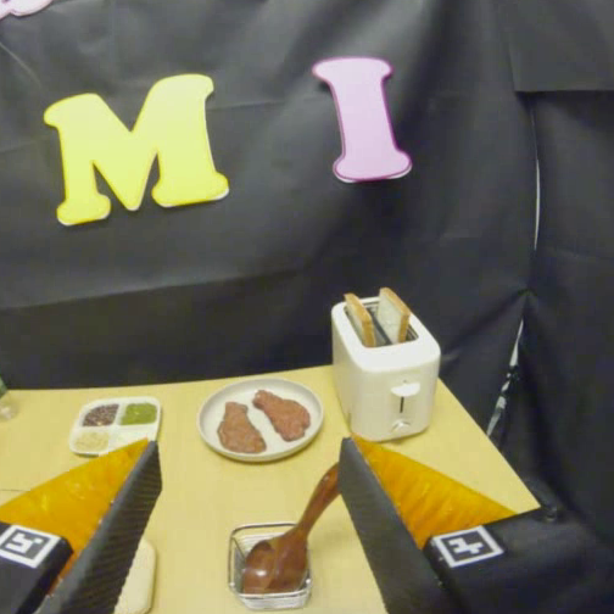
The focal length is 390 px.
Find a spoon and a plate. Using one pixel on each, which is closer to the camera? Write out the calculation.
Spoon: pixel (279, 556), depth: about 28.7 cm
Plate: pixel (241, 391), depth: about 69.1 cm
Comparison: 28.7 < 69.1
Closer to the camera: spoon
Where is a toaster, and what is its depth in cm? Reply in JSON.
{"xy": [383, 375], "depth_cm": 47.4}
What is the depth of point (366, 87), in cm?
69.9
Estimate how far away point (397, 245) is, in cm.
81.7
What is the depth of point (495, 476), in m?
0.402
